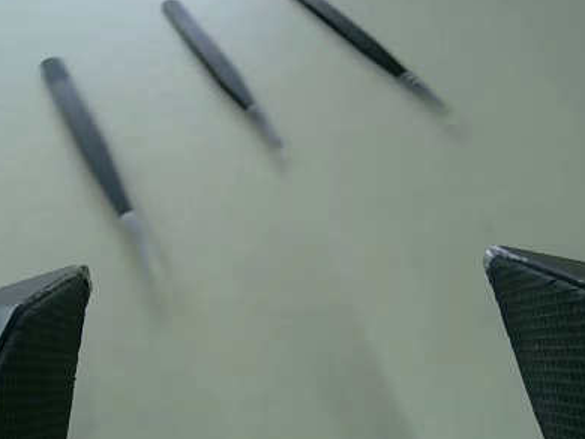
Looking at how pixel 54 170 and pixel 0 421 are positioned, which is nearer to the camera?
pixel 0 421

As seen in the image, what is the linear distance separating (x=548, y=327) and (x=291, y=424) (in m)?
0.080

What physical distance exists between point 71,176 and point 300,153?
8.0cm

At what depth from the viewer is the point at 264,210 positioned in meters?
0.193

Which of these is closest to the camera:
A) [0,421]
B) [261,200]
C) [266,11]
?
[0,421]

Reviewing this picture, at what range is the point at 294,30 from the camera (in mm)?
258

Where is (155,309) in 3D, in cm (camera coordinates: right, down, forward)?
(-3.9, 2.6, 16.6)

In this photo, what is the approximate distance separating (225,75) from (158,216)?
2.91 inches

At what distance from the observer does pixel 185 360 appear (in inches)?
6.16

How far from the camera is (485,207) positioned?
199mm

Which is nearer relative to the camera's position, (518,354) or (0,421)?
(0,421)

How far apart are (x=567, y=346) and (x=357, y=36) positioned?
196mm

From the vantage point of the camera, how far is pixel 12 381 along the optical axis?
6.5 centimetres

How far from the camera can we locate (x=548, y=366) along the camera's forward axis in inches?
3.45

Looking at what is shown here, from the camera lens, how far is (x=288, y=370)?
0.158 metres

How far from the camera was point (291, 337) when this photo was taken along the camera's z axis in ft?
0.539

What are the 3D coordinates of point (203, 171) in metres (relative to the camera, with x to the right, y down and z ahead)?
(-0.031, -0.017, 0.202)

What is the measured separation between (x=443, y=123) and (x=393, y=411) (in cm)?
11.4

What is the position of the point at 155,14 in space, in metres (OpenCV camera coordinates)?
(-0.062, -0.093, 0.262)

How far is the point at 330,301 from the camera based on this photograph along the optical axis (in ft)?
0.566

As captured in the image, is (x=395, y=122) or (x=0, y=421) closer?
(x=0, y=421)

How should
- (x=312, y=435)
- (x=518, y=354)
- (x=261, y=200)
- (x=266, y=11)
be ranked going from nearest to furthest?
(x=518, y=354) < (x=312, y=435) < (x=261, y=200) < (x=266, y=11)
